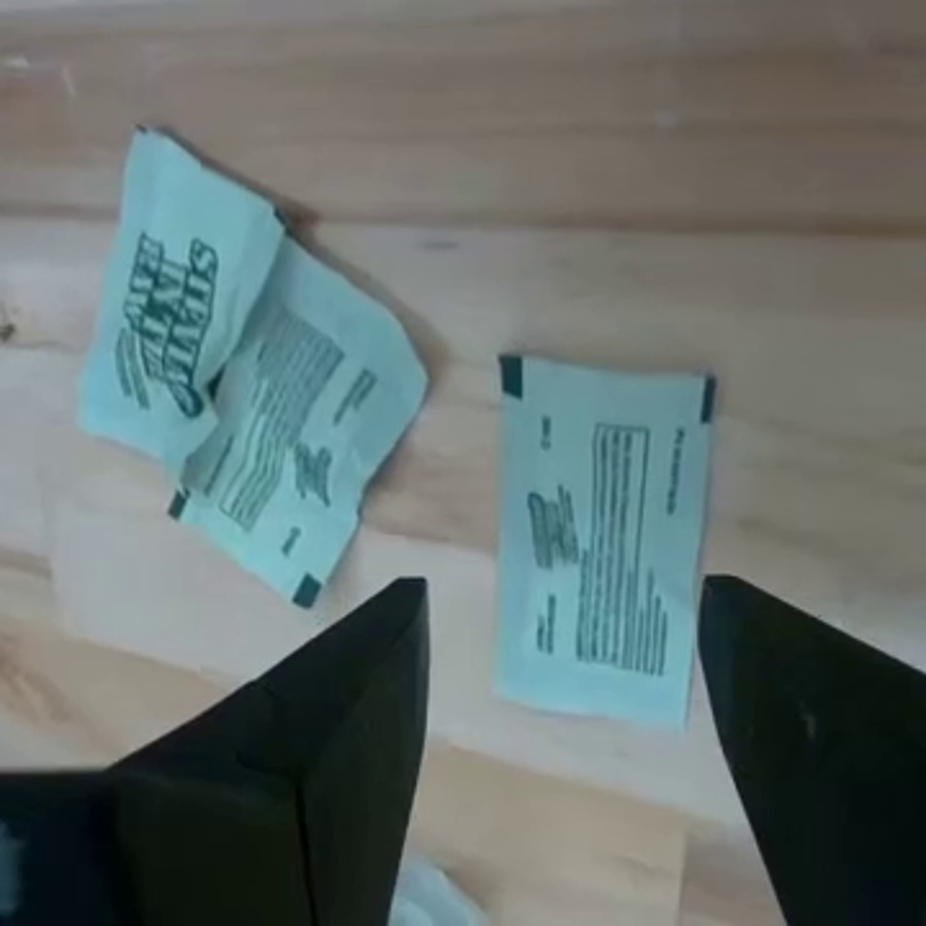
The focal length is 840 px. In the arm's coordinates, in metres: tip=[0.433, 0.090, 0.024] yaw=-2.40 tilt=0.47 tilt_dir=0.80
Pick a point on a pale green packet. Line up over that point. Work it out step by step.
Pale green packet: at (199, 230)
Where the gripper would land: (633, 544)
Gap right in the image ≈ -0.076 m
Gap up in the image ≈ 0.045 m
Image right, in the arm's axes = (cos(yaw), sin(yaw)) = (cos(-2.40), sin(-2.40)) = (-0.737, -0.675)
Image up, in the arm's axes = (-sin(yaw), cos(yaw)) = (0.675, -0.737)
Move = gap right × image right + gap up × image up = -0.076 × (-0.737, -0.675) + 0.045 × (0.675, -0.737) = (0.086, 0.018) m
New position = tip + move = (0.433, 0.090) + (0.086, 0.018) = (0.519, 0.108) m
Distance to move = √(0.086² + 0.018²) = 0.088 m
Lined up already (within 0.02 m)? 0.088 ≥ 0.02, so no
